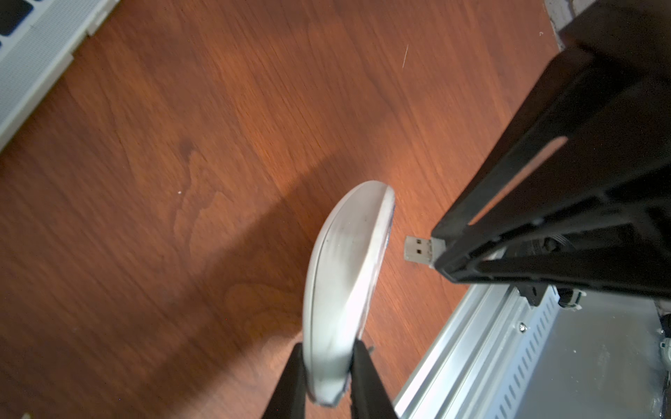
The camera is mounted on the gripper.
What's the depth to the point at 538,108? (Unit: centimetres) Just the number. 8.1
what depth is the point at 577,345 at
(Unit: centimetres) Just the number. 31.3
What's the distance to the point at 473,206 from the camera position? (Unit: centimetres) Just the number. 10.6
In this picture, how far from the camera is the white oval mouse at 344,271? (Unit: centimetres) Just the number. 9.2
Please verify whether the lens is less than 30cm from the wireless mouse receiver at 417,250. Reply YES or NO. YES.
